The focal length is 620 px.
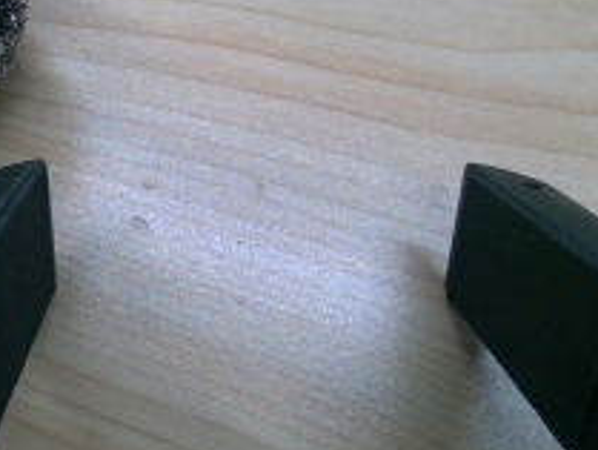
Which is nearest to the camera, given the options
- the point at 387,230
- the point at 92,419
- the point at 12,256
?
the point at 12,256

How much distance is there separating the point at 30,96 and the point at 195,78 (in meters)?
0.033

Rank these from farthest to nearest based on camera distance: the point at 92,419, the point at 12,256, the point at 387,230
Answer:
the point at 387,230 > the point at 92,419 > the point at 12,256

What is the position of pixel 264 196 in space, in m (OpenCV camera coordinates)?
(-0.007, -0.005, 0.114)

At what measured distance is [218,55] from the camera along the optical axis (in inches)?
4.97

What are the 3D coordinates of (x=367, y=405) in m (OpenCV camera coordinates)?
(0.010, 0.028, 0.102)

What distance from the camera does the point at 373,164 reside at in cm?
12.1

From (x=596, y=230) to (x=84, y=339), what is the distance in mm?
74

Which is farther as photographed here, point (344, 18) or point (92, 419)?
point (344, 18)

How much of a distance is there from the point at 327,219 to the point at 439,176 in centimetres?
2.4

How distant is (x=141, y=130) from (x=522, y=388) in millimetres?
76

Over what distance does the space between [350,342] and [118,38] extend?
76 mm

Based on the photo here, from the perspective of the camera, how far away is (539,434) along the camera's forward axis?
0.104 m

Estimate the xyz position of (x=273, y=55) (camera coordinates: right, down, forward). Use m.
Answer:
(-0.006, -0.035, 0.128)

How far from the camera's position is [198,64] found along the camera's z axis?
0.408ft

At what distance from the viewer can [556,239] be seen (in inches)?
3.00

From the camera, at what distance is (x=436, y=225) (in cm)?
11.8

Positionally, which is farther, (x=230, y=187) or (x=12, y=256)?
(x=230, y=187)

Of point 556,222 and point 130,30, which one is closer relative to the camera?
point 556,222

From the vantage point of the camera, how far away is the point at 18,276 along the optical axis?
0.074 meters

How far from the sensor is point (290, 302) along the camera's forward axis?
4.22 inches

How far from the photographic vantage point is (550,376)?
0.257 feet
